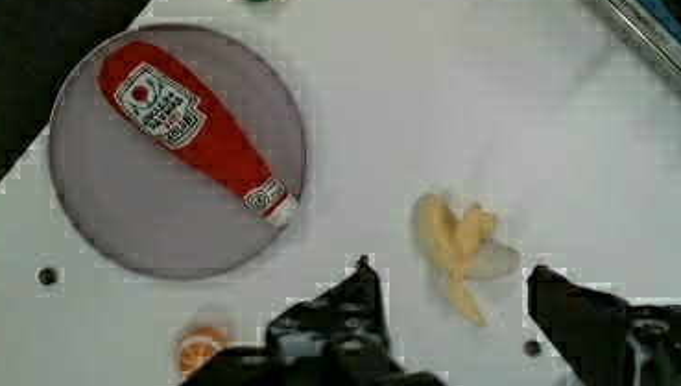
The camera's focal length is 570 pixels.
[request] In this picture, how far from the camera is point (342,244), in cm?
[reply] Depth: 57.7 centimeters.
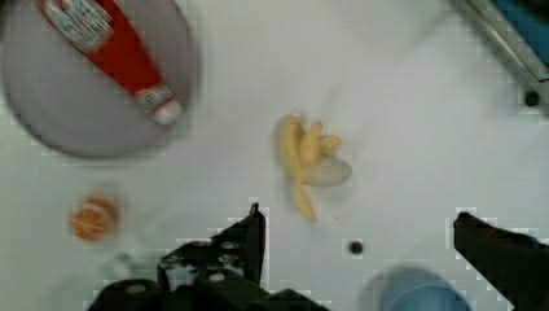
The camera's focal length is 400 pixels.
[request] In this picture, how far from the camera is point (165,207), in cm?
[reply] Depth: 48.7 centimeters.
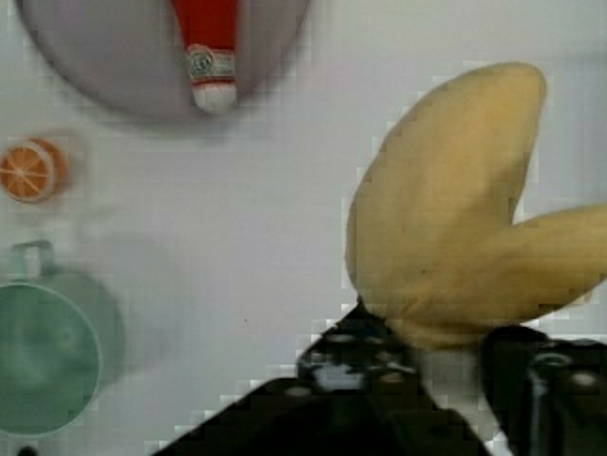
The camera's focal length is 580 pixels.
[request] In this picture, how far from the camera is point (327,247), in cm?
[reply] Depth: 50.4 centimeters.
